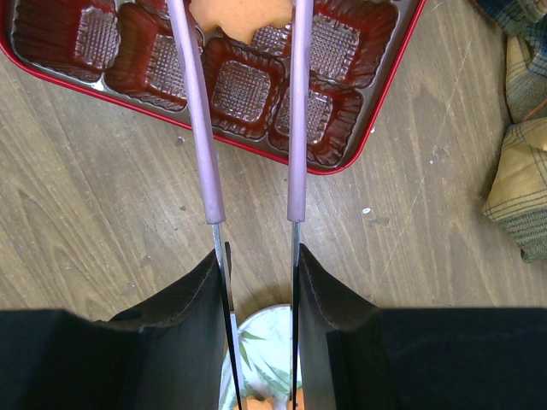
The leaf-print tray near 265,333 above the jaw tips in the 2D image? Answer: No.
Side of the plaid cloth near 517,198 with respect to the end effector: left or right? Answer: With the gripper as reference, the plaid cloth sits to the right.
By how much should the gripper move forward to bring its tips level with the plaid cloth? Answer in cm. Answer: Ignoring sideways offset, the plaid cloth is ahead of the fingertips along the gripper's pointing direction by 5.8cm.
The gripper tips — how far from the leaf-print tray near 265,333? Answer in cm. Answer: The distance separating the leaf-print tray near 265,333 from the fingertips is 13.9cm.
